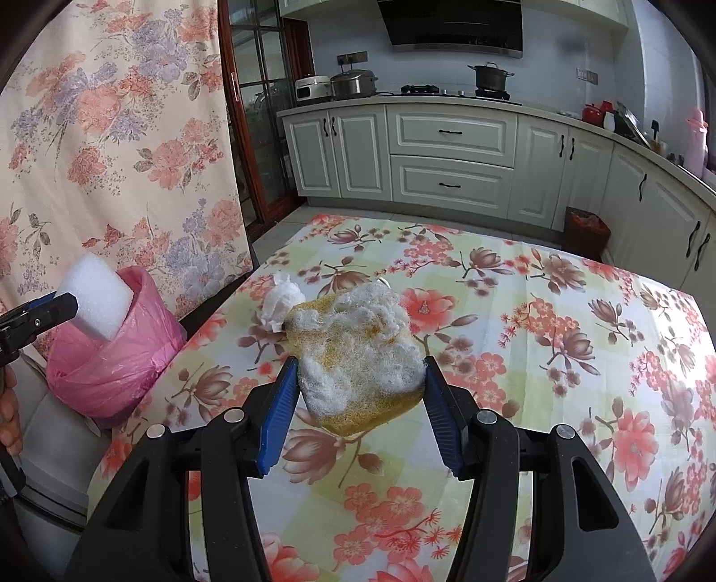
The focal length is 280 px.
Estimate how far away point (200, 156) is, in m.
0.513
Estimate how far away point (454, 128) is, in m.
1.231
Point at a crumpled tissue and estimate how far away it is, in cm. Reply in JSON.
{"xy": [282, 302], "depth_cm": 27.8}
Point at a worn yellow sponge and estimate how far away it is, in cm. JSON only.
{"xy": [358, 354], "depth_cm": 11.4}
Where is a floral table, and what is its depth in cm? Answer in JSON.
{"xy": [560, 358], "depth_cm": 22.5}
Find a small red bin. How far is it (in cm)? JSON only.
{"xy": [586, 233], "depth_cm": 101.6}
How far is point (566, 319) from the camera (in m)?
0.259
